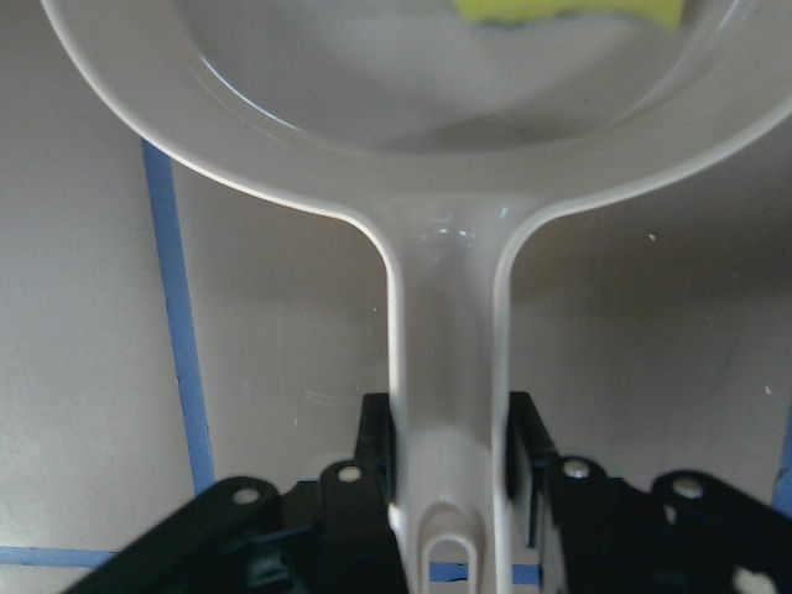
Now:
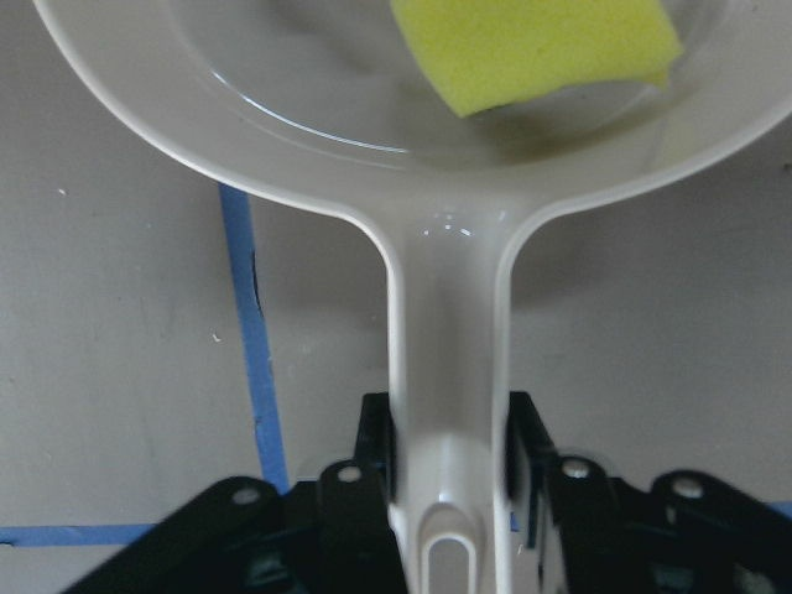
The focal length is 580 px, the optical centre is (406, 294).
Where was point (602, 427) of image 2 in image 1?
out of view
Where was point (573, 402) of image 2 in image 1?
out of view
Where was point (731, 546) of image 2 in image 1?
on the gripper
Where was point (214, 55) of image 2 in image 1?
out of view
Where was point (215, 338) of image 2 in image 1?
[766, 389]
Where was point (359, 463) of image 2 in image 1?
on the gripper
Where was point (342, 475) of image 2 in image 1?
on the gripper
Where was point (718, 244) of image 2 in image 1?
out of view
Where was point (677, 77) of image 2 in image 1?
out of view
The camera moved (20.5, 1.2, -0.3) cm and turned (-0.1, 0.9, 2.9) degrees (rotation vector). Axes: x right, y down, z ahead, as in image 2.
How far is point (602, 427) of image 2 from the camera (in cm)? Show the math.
Same point in image 1: out of view, so can't triangulate
Estimated depth: about 22.6 cm
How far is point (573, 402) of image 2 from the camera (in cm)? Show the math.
Same point in image 1: out of view, so can't triangulate
Estimated depth: about 22.3 cm
